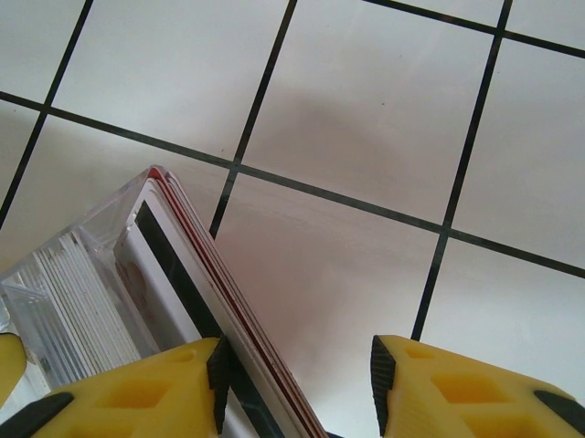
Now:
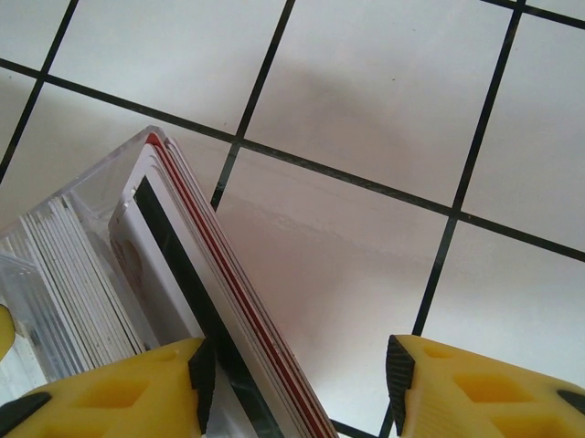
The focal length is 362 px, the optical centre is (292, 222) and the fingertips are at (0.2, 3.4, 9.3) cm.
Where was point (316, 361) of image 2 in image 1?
[316, 379]
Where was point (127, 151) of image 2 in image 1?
[131, 188]
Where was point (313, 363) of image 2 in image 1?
[313, 381]
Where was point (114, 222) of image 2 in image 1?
[119, 246]
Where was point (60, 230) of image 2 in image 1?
[71, 265]
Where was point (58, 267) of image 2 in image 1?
[70, 300]
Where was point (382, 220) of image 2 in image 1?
[377, 239]
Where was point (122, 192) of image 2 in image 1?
[126, 220]
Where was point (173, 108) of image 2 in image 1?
[173, 137]
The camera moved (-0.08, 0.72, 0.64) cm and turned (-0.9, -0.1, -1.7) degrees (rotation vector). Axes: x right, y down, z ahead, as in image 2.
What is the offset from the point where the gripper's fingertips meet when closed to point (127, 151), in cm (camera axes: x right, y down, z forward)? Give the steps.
Match in image 1: (131, 188)
Lens distortion: small
Without the rotation = (131, 188) rotated by (0.9, 0.1, 1.7) degrees = (133, 178)
Disparity in y = 178 - 151 = 27 px
Pixels from centre = 178 - 222 = -44 px
Depth = (focal length * move down - pixels from centre * move ahead) / disparity = (362 * 0.72 - (-44) * 0.64) / 27 = (260.64 - (-28.16)) / 27 = 288.8 / 27 = 10.7 cm
Right of the camera = (x - centre x) * depth / focal length = (127 - 292) * 10.7 / 362 = -4.9 cm
Down from the camera = (y - centre y) * depth / focal length = (151 - 222) * 10.7 / 362 = -2.1 cm
From the fingertips = (right, down, depth) - fingertips = (-4.9, -2.1, 10.7) - (0.2, 3.4, 9.3) = (-5.1, -5.5, 1.4) cm
Would closing now pinch that exact spot? no
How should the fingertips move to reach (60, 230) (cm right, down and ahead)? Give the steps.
Match in image 1: (71, 265)
Lens distortion: small
Without the rotation = (71, 265) rotated by (0.9, 0.1, 1.7) degrees = (71, 253)
Disparity in y = 253 - 230 = 23 px
Pixels from centre = 253 - 222 = 31 px
Depth = (focal length * move down - pixels from centre * move ahead) / disparity = (362 * 0.72 - 31 * 0.64) / 23 = (260.64 - 19.84) / 23 = 240.8 / 23 = 10.5 cm
Right of the camera = (x - centre x) * depth / focal length = (60 - 292) * 10.5 / 362 = -6.7 cm
Down from the camera = (y - centre y) * depth / focal length = (230 - 222) * 10.5 / 362 = 0.2 cm
From the fingertips = (right, down, depth) - fingertips = (-6.7, 0.2, 10.5) - (0.2, 3.4, 9.3) = (-6.9, -3.2, 1.2) cm
Would closing now pinch that exact spot? no
